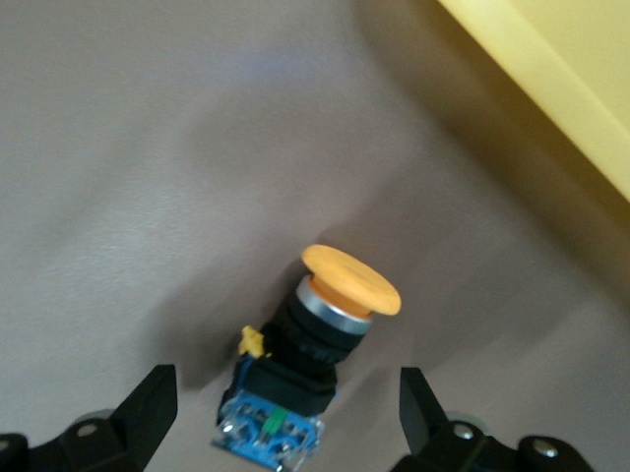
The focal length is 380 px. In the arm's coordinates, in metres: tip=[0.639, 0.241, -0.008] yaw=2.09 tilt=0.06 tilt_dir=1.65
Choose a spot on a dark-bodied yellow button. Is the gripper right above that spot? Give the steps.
Dark-bodied yellow button: pixel (331, 320)
Spot straight below the gripper: (292, 376)
Gap right in the picture: about 0.014 m
Gap up in the picture: about 0.037 m
Picture right, in the arm's axes = (cos(yaw), sin(yaw)) = (cos(2.09), sin(2.09)) = (-0.496, 0.868)
Picture up, in the arm's axes = (-sin(yaw), cos(yaw)) = (-0.868, -0.496)
Move = gap right * picture right + gap up * picture up = 0.014 * (-0.496, 0.868) + 0.037 * (-0.868, -0.496) = (-0.039, -0.006) m
New position = tip + move = (0.639, 0.241) + (-0.039, -0.006) = (0.600, 0.235) m
Length of the move = sqrt((-0.039)^2 + (-0.006)^2) = 0.039 m
Lined up (within 0.02 m)? 0.039 >= 0.02, so no
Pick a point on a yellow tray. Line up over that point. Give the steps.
Yellow tray: pixel (552, 88)
Spot straight below the gripper: (292, 376)
Gap right in the picture: about 0.083 m
Gap up in the picture: about 0.111 m
Picture right, in the arm's axes = (cos(yaw), sin(yaw)) = (cos(2.09), sin(2.09)) = (-0.496, 0.868)
Picture up, in the arm's axes = (-sin(yaw), cos(yaw)) = (-0.868, -0.496)
Move = gap right * picture right + gap up * picture up = 0.083 * (-0.496, 0.868) + 0.111 * (-0.868, -0.496) = (-0.138, 0.017) m
New position = tip + move = (0.639, 0.241) + (-0.138, 0.017) = (0.501, 0.258) m
Length of the move = sqrt((-0.138)^2 + 0.017^2) = 0.139 m
Already lined up (within 0.02 m)? 0.139 >= 0.02, so no
